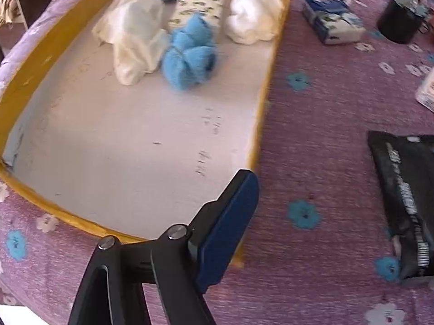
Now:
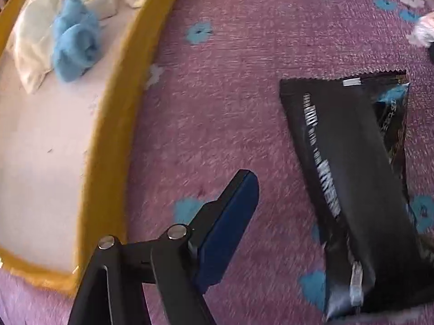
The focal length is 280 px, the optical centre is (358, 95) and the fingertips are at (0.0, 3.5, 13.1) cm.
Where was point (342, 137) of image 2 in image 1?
[416, 171]
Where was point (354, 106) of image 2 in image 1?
[421, 153]
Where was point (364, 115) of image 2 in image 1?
[428, 159]
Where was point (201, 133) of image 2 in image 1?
[308, 157]
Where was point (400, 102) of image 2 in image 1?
out of view
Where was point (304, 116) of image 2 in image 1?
[389, 155]
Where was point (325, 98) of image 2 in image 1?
[401, 146]
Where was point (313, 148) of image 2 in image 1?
[396, 176]
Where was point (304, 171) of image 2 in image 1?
[383, 190]
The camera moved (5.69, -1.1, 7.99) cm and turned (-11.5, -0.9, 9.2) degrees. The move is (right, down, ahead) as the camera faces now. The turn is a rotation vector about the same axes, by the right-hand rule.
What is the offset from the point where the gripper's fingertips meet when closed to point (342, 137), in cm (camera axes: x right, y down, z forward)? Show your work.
Same point in image 1: (416, 171)
Lens distortion: small
Without the rotation = (416, 171) rotated by (11.5, 0.9, -9.2) degrees = (425, 103)
Shift in x = 425 − 342 = 83 px
Pixels from centre = 425 − 358 = 67 px
Depth = (focal length × move right − pixels from centre × move ahead) ÷ shift = (280 × 5.69 − 67 × 7.99) ÷ 83 = (1593.2 − 535.33) ÷ 83 = 1057.87 ÷ 83 = 12.7 cm
Right of the camera = (x − centre x) × depth ÷ focal length = (342 − 358) × 12.7 ÷ 280 = -0.7 cm
Down from the camera = (y − centre y) × depth ÷ focal length = (137 − 95) × 12.7 ÷ 280 = 1.9 cm
From the fingertips = (right, down, depth) − fingertips = (-0.7, 1.9, 12.7) − (0.0, 3.5, 13.1) = (-0.7, -1.6, -0.4) cm
If I closed now, would that point be between the fingertips? maybe
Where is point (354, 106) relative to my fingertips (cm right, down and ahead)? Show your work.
Same point in image 1: (421, 153)
Lens distortion: small
Without the rotation = (421, 153) rotated by (11.5, 0.9, -9.2) degrees = (428, 85)
Shift in x = 428 − 354 = 74 px
Pixels from centre = 428 − 358 = 70 px
Depth = (focal length × move right − pixels from centre × move ahead) ÷ shift = (280 × 5.69 − 70 × 7.99) ÷ 74 = (1593.2 − 559.3) ÷ 74 = 1033.9 ÷ 74 = 14.0 cm
Right of the camera = (x − centre x) × depth ÷ focal length = (354 − 358) × 14.0 ÷ 280 = -0.2 cm
Down from the camera = (y − centre y) × depth ÷ focal length = (106 − 95) × 14.0 ÷ 280 = 0.6 cm
From the fingertips = (right, down, depth) − fingertips = (-0.2, 0.6, 14.0) − (0.0, 3.5, 13.1) = (-0.2, -2.9, 0.9) cm
If I closed now, would that point be between the fingertips? no
